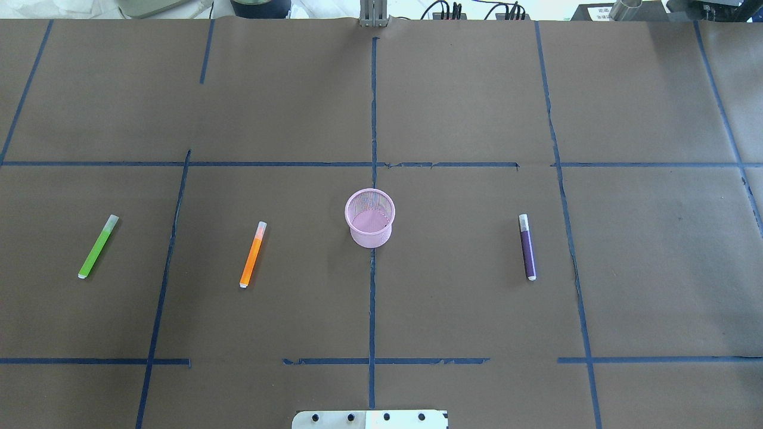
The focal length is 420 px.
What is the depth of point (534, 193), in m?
0.879
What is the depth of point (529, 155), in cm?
90.8
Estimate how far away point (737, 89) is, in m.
0.977
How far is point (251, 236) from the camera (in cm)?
84.0
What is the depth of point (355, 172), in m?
0.891
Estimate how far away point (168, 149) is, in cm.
90.2
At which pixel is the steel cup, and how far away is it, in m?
(620, 11), 1.081 m
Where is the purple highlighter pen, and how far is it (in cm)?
(528, 253), 82.4 cm
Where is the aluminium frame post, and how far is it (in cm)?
(373, 13), 99.0 cm
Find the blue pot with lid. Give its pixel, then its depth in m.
(251, 9), 1.099 m
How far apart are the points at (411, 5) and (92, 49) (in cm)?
82.5
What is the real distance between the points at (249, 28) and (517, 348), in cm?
94.8
